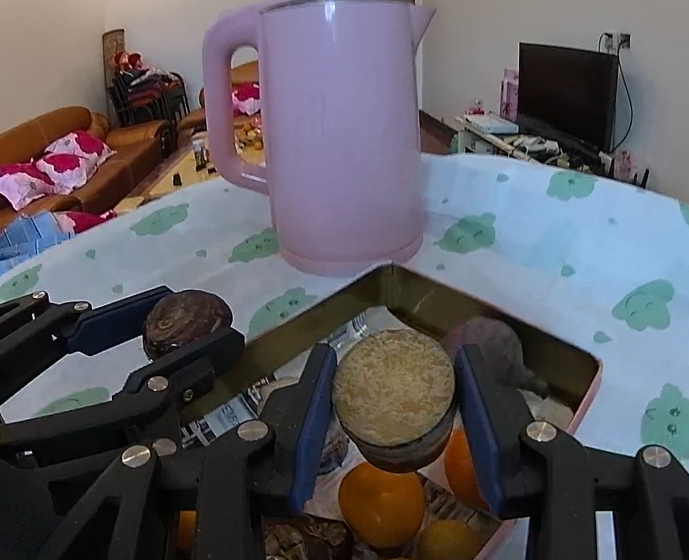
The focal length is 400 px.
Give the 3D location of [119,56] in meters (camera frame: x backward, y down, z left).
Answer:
(-3.141, -2.203, 2.414)

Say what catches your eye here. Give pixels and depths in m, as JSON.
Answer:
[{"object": "tin", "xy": [586, 399], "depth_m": 0.146}, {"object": "tall pink kettle", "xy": [343, 131], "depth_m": 0.274}]

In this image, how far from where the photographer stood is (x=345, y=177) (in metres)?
0.292

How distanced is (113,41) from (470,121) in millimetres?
3772

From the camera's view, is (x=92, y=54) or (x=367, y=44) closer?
(x=367, y=44)

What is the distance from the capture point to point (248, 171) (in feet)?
1.134

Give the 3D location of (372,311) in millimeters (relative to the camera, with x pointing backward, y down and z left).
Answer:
(-269, 21, -19)

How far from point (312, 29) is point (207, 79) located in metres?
0.113

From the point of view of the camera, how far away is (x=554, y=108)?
161.3 cm

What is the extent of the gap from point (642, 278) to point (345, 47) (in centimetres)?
29.9

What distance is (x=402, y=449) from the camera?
0.335 ft

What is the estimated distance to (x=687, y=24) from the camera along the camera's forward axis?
796 mm

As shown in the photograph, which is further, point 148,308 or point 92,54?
point 92,54

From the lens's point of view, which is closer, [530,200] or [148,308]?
[148,308]

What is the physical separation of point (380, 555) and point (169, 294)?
147 millimetres

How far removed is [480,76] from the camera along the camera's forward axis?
256.5 cm

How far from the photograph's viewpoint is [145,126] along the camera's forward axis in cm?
296.7

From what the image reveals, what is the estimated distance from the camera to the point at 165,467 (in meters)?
0.076
